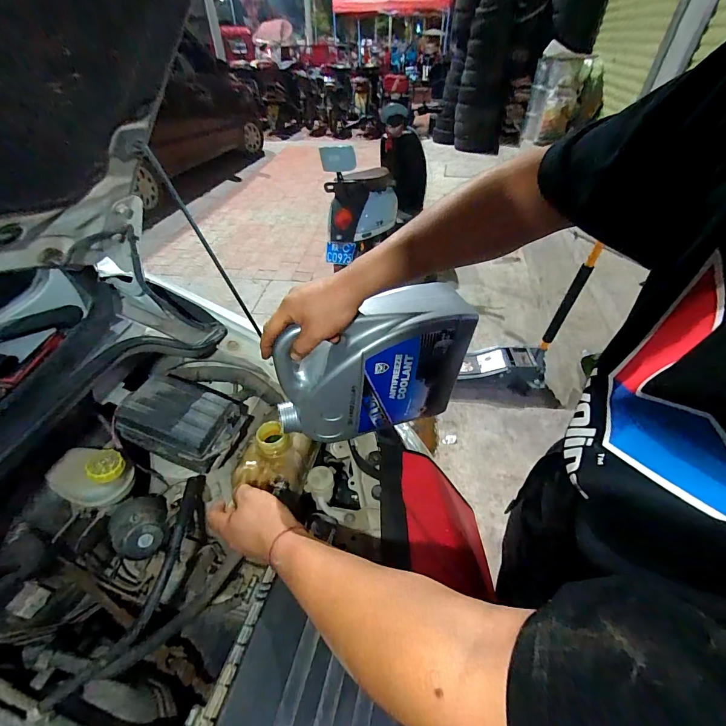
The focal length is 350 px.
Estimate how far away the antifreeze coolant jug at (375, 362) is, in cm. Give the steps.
Edges: (276, 377), (478, 318)
Real size ≈ 30.8 cm
Apparent size = √((478 − 276)² + (377 − 318)²) = 210 px
Distance from the camera = focal length × real size ÷ apparent size = 350 × 30.8 ÷ 210 = 51.3 cm
